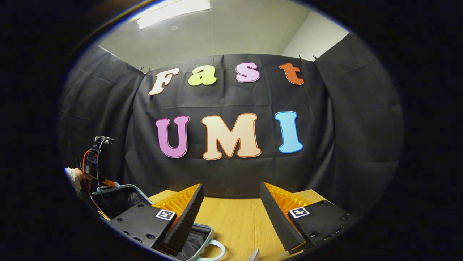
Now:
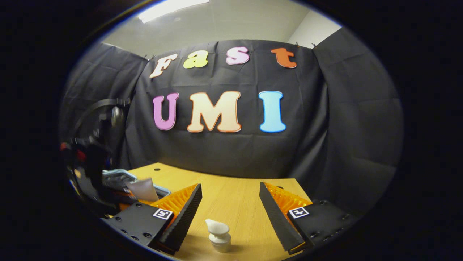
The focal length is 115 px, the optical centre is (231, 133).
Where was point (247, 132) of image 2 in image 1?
[267, 155]
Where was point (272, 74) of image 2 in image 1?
[284, 93]
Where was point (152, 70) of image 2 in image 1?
[150, 86]
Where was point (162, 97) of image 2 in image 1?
[167, 120]
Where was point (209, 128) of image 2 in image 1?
[229, 155]
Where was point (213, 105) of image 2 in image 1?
[230, 129]
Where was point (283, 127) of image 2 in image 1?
[300, 146]
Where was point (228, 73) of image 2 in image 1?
[240, 93]
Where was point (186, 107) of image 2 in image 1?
[199, 131]
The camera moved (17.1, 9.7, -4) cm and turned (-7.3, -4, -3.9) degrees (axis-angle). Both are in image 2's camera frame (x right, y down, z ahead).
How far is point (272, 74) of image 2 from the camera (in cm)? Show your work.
Match in image 1: (284, 93)
Lens distortion: too large to triangulate
Estimated depth ≈ 73.4 cm
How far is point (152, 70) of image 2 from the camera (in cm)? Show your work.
Match in image 1: (150, 86)
Lens distortion: too large to triangulate
Estimated depth ≈ 85.5 cm
